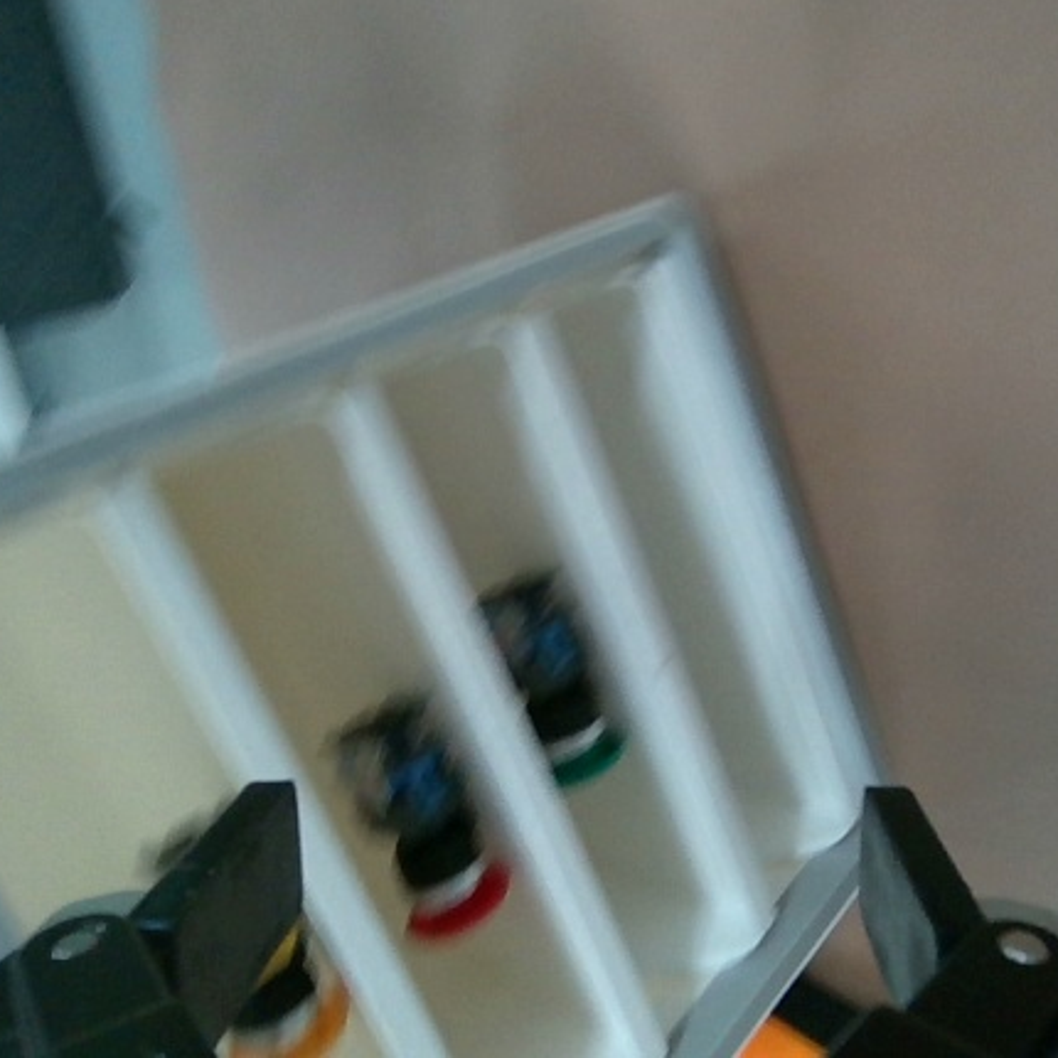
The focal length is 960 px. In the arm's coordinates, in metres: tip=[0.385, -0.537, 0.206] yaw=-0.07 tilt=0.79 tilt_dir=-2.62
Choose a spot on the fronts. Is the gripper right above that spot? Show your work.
Fronts: at (584, 542)
Spot straight below the gripper: (1030, 423)
Error right in the picture ≈ -0.119 m
Error up in the picture ≈ -0.048 m
Picture right, in the arm's axes = (cos(yaw), sin(yaw)) = (cos(-0.07), sin(-0.07)) = (0.998, -0.070)
Picture up, in the arm's axes = (-sin(yaw), cos(yaw)) = (0.070, 0.998)
Move = error right · picture right + error up · picture up = -0.119 · (0.998, -0.070) + (-0.048) · (0.070, 0.998) = (-0.122, -0.040) m
New position = tip + move = (0.385, -0.537) + (-0.122, -0.040) = (0.263, -0.577) m
Distance to move = √((-0.122)² + (-0.040)²) = 0.128 m
Lined up (within 0.02 m)? 0.128 ≥ 0.02, so no
